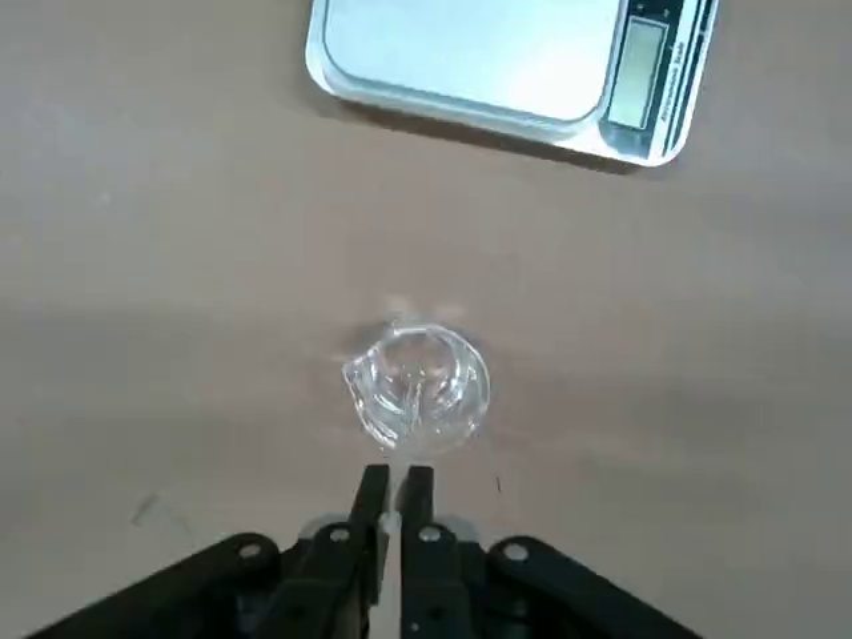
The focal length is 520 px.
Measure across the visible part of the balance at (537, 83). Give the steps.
Physical span ≈ 20.2 cm
Opposite edges: (316, 83), (700, 83)
Span in the image = 700 − 316 = 384 px
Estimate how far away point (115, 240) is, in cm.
27.6
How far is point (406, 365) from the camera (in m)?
0.294
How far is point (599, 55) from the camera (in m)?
0.253
